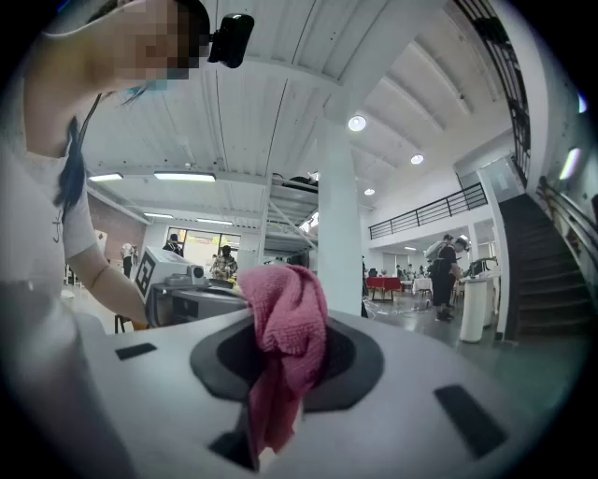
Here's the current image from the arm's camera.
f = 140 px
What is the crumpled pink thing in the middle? A towel or cloth
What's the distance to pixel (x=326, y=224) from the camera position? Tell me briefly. Roughly 1.009 m from the viewpoint.
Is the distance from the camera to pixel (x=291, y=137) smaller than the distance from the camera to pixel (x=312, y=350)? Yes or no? no
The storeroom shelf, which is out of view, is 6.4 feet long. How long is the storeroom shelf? The storeroom shelf is 6.4 feet long.
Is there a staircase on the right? Yes, there is.
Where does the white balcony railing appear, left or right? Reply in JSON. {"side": "right", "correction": "the balcony railing is black, not white"}
